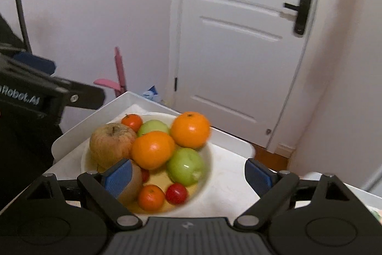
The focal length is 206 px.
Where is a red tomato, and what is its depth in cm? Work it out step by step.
Location: (176, 193)
Edge pixels: (166, 189), (186, 200)
Size in pixels = √((186 - 166)² + (200 - 189)²) = 23 px
Real size ≈ 2.8 cm
Distance from the camera = focal length × real size / size in pixels = 206 × 2.8 / 23 = 25.1 cm
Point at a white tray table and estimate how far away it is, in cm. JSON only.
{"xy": [234, 166], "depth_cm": 31.7}
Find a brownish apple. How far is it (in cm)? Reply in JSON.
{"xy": [111, 143], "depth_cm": 25.2}
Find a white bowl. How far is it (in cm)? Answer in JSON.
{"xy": [207, 163], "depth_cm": 29.3}
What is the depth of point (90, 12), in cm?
68.7
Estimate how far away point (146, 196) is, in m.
0.233
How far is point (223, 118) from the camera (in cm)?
140.7
